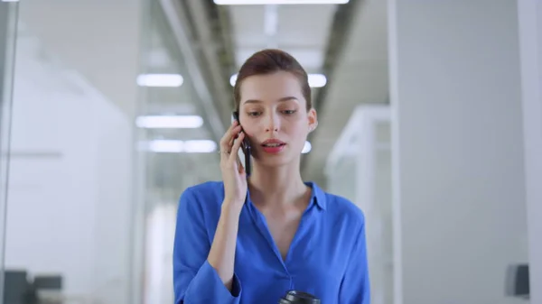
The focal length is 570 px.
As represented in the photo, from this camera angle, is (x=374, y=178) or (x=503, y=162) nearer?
(x=503, y=162)

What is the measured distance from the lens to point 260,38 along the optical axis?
5719 millimetres

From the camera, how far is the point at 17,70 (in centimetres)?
218

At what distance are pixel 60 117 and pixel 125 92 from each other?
31.0 inches

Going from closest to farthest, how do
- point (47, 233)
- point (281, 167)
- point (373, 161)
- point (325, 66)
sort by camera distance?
point (281, 167), point (47, 233), point (373, 161), point (325, 66)

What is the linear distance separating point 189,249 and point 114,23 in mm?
2671

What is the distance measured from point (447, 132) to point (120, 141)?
1.96 metres

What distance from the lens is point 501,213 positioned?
2.73m

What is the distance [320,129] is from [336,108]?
1.04 metres

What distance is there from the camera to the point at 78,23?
328 centimetres

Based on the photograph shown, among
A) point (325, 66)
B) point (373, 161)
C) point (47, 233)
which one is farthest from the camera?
point (325, 66)

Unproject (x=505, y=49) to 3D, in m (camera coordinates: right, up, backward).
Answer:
(1.09, 0.48, -2.66)

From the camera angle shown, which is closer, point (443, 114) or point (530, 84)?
point (530, 84)

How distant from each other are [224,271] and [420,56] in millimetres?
1928

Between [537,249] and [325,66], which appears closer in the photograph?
[537,249]

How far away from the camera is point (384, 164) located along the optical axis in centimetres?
500

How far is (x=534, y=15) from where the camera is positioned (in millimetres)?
1377

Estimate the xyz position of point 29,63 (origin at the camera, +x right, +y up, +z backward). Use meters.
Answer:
(-1.01, 0.37, -2.39)

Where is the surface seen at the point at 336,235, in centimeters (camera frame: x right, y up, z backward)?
(14, -18, -124)

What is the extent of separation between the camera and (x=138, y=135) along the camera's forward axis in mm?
3787

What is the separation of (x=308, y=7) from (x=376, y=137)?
50.4 inches

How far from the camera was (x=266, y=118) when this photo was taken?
122cm

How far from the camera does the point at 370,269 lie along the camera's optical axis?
184 inches
